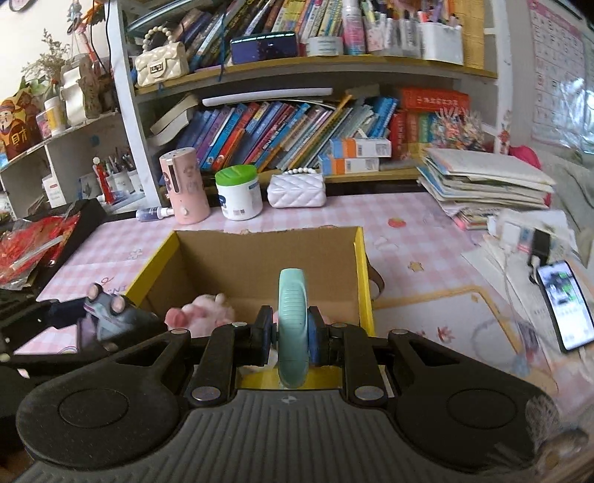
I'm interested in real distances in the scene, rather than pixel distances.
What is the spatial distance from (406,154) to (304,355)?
73.3 centimetres

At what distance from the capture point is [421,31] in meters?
0.423

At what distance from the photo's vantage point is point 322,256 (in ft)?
1.079

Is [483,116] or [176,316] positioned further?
[483,116]

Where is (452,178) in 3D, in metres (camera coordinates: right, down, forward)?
(0.316, -0.129, 0.447)

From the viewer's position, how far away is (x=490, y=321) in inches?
11.56

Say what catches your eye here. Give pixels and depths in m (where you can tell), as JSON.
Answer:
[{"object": "truck", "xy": [110, 310], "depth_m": 0.144}, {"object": "pink plush toy", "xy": [202, 308], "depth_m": 0.290}, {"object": "phone", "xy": [564, 305]}]

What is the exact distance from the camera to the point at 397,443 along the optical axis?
0.040 m

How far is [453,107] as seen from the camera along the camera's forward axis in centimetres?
58.7

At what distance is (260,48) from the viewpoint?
51.6 centimetres

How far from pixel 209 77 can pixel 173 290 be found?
1.563 ft

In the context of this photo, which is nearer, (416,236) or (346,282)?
(346,282)

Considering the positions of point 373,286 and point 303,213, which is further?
point 303,213

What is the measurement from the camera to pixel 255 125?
0.647 m

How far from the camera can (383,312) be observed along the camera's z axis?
0.346 meters

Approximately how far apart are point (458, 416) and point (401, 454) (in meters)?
0.018

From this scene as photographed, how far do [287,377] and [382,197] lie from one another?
0.583 metres

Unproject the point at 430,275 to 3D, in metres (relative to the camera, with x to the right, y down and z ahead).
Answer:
(0.225, 0.045, 0.391)
